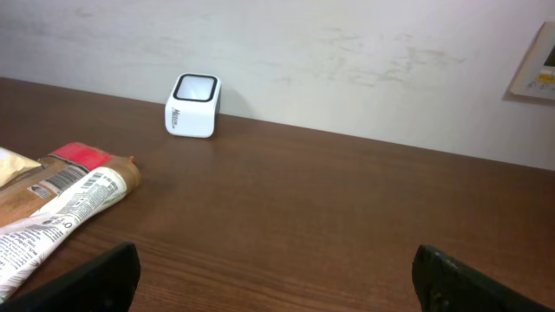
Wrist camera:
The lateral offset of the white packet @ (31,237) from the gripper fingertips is 221 millimeters left.
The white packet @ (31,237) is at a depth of 253 millimeters.
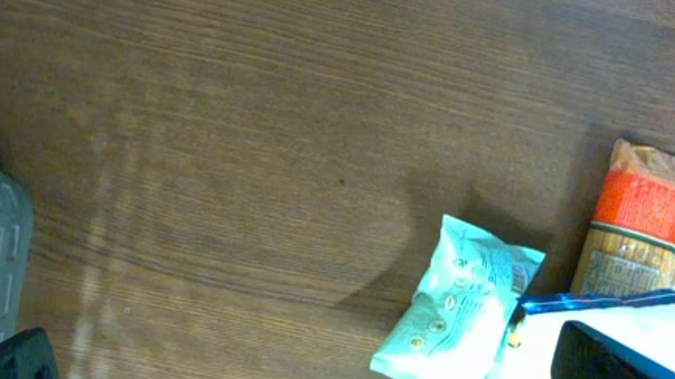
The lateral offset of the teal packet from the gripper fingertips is 86 millimeters right.
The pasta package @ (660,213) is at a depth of 353 millimeters.
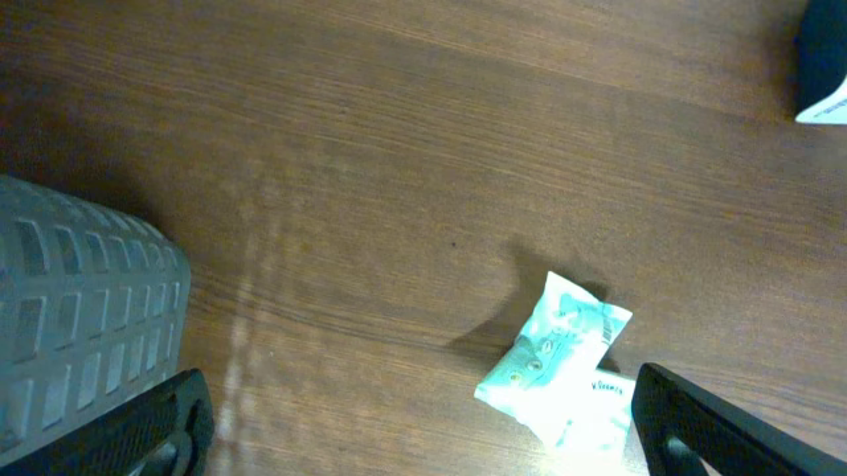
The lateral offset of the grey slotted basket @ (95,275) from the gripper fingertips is 173 millimeters left.
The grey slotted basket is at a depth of 224 millimeters.
